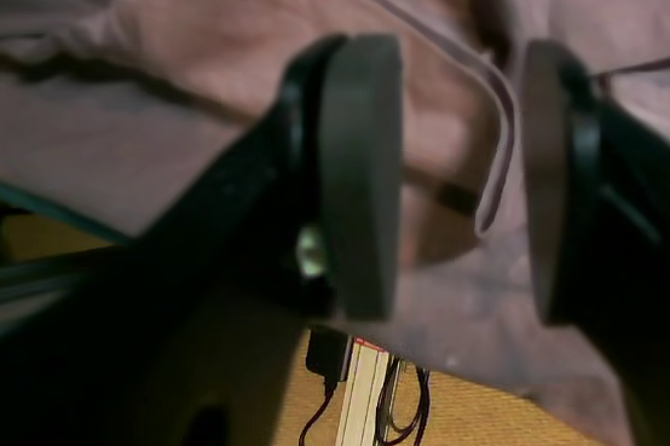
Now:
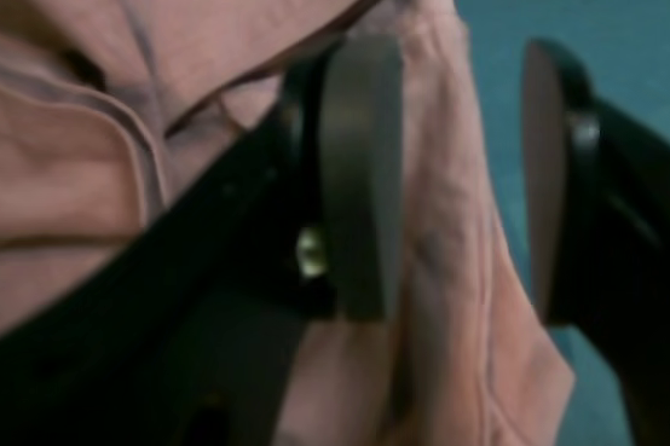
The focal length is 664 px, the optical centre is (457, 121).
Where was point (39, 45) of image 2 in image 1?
[450, 3]
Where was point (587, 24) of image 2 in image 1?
out of view
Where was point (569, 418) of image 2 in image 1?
out of view
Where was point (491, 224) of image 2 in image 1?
out of view
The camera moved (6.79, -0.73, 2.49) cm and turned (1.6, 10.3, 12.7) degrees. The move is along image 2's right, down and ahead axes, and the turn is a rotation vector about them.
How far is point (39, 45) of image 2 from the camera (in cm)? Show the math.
Same point in image 1: (450, 3)
Lens distortion: small
Corrected for the turn = (450, 3) rotated by (-1.6, -10.3, -12.7) degrees = (306, 37)
Parallax in x = 306 - 39 = 267 px
Pixels from centre = 306 - 457 = -151 px
Depth = (focal length · move right - pixels from centre · move ahead) / parallax = (664 · 6.79 - (-151) · 2.49) / 267 = (4508.56 - (-375.99)) / 267 = 4884.55 / 267 = 18.3 cm
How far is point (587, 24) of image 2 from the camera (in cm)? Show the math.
Same point in image 1: out of view, so can't triangulate
Depth ≈ 16.8 cm
